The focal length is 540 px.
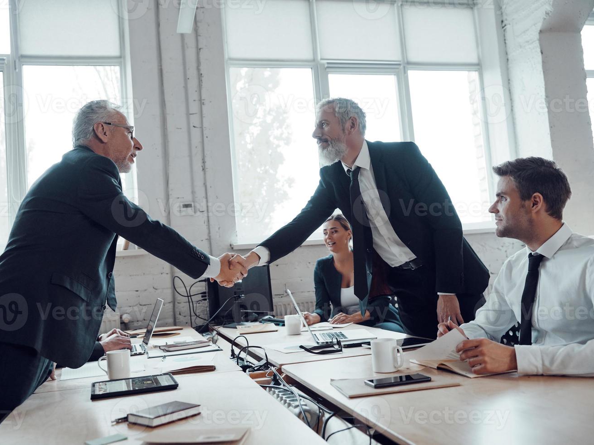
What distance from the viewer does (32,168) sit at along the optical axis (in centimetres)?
414

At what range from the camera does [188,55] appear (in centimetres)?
435

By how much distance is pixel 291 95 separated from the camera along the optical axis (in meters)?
4.87

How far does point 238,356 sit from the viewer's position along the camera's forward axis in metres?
2.06

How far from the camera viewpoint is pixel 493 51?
524 centimetres

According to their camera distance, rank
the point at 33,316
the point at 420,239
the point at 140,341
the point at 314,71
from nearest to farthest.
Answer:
the point at 33,316 → the point at 420,239 → the point at 140,341 → the point at 314,71

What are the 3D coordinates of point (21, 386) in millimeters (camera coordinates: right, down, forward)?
(-794, 474, 1532)

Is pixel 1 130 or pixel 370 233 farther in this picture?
pixel 1 130

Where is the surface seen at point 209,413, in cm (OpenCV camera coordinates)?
(-19, 41, 116)

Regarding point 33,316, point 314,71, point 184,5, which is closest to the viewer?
point 33,316

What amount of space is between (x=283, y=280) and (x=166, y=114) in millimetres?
1633

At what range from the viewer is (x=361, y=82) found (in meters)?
5.14

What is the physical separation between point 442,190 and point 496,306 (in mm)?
706

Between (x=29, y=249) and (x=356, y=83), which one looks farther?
(x=356, y=83)

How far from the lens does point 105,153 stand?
221 centimetres

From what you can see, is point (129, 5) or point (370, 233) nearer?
point (370, 233)

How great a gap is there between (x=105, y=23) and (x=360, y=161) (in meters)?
2.97

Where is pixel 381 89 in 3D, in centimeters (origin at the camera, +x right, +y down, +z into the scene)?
(80, -127, 517)

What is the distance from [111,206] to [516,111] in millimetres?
4388

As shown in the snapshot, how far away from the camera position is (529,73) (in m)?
4.96

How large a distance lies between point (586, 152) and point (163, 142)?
3682 mm

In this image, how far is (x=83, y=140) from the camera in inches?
85.7

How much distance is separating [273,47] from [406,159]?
9.19 ft
